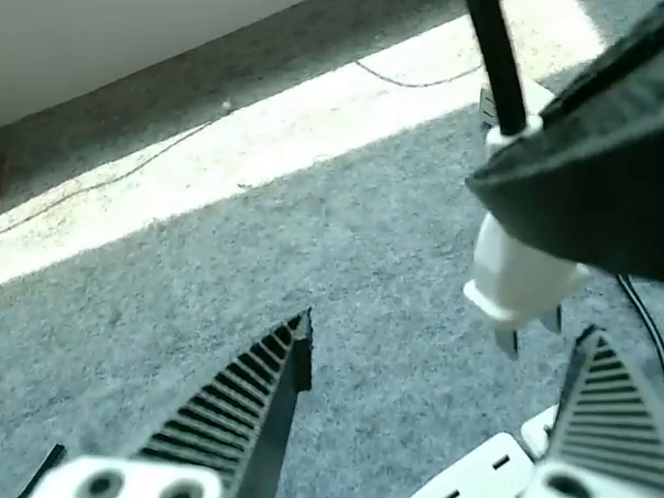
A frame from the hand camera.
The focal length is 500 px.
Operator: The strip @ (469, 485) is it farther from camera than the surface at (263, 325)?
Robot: No
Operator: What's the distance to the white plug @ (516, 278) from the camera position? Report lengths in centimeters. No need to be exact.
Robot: Around 10 cm
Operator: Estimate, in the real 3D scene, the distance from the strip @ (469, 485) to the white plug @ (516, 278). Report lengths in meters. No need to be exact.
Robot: Around 0.11 m
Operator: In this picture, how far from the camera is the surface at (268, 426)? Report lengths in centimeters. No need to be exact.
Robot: Around 9 cm
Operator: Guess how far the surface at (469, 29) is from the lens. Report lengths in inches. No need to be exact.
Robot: Around 14 in
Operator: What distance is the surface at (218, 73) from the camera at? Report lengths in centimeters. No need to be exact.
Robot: Around 40 cm
